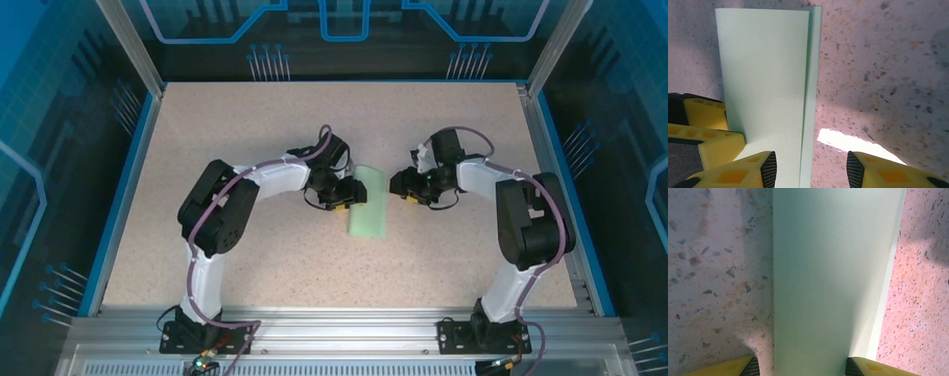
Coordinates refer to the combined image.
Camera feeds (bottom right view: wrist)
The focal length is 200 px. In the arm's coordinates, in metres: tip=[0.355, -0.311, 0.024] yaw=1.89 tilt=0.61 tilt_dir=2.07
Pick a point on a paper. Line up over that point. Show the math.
Paper: pixel (835, 260)
Where the gripper would land: (797, 361)
Error right in the picture: about 0.018 m
Error up in the picture: about 0.047 m
Picture right, in the arm's axes = (cos(yaw), sin(yaw)) = (cos(1.89), sin(1.89)) = (-0.314, 0.949)
Picture up, in the arm's axes = (-sin(yaw), cos(yaw)) = (-0.949, -0.314)
Move = error right * picture right + error up * picture up = 0.018 * (-0.314, 0.949) + 0.047 * (-0.949, -0.314) = (-0.050, 0.002) m
Target = tip + move = (0.355, -0.311) + (-0.050, 0.002) = (0.305, -0.309) m
Length of the move = sqrt((-0.050)^2 + 0.002^2) = 0.050 m
Lined up before moving (within 0.02 m)? 0.050 >= 0.02, so no
